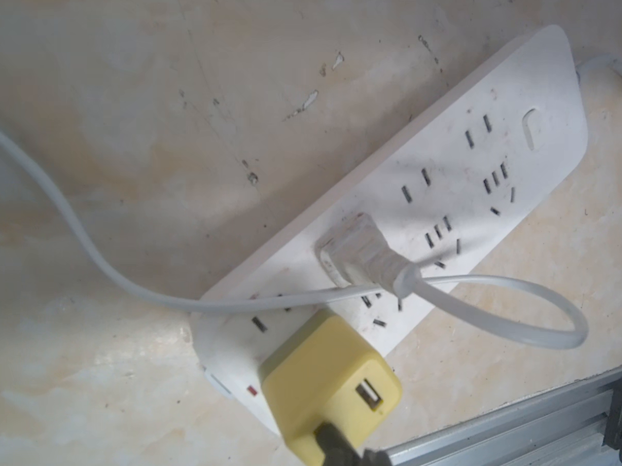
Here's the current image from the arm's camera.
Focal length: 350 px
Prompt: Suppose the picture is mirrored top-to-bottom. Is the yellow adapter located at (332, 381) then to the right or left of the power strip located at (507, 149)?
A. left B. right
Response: A. left

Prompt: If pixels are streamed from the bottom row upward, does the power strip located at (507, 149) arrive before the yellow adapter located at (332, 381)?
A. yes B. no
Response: B. no

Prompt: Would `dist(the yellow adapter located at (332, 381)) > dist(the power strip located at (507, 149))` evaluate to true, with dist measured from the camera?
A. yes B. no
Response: B. no

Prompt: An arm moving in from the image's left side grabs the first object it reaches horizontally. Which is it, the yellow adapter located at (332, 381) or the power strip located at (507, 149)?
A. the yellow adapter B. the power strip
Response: A. the yellow adapter

